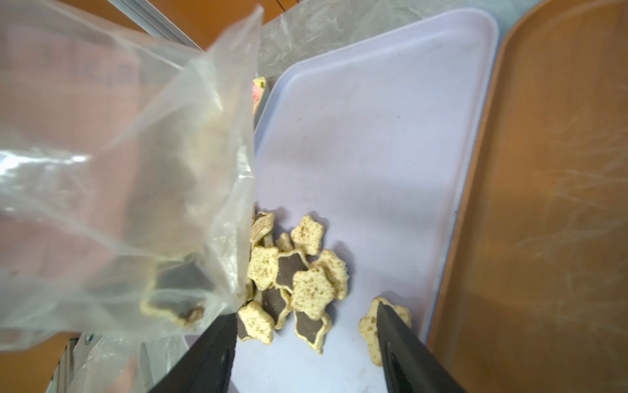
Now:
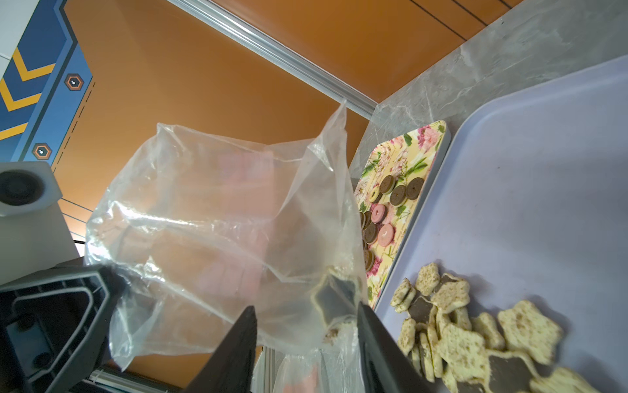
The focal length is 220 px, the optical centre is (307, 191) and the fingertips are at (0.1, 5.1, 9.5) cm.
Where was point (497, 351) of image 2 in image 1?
[284, 253]
